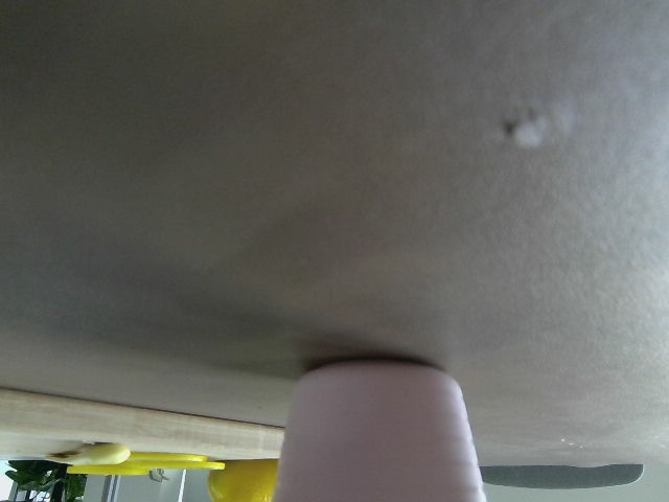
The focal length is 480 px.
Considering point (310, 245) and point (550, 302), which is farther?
point (550, 302)

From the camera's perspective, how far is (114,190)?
6.8 cm

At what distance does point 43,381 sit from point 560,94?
0.21 m

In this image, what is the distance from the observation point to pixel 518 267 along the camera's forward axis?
0.288 ft

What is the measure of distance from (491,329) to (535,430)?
0.769 ft

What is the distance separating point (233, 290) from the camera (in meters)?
0.10

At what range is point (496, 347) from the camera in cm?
13.6

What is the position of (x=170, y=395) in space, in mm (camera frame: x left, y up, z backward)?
(74, -65, -216)

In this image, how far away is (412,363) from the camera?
151mm

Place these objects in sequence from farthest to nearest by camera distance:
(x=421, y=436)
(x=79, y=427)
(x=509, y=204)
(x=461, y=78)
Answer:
(x=79, y=427), (x=421, y=436), (x=509, y=204), (x=461, y=78)

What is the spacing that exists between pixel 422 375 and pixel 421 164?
0.10 m

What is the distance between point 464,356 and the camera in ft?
0.48

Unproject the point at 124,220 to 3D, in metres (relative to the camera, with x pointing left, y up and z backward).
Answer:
(0.033, 0.005, -0.075)

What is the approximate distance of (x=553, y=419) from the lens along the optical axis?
267 mm

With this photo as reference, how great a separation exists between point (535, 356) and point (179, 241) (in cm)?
11.2

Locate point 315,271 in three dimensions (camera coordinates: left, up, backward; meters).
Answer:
(0.004, -0.004, -0.091)

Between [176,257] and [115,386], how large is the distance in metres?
0.14

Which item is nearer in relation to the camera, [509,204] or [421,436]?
[509,204]

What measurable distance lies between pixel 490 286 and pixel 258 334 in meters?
0.06

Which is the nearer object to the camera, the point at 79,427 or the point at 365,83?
the point at 365,83

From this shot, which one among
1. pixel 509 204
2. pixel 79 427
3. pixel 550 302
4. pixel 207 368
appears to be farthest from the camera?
pixel 79 427

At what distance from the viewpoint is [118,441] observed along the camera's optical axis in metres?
0.25

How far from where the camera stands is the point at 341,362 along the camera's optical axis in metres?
0.15
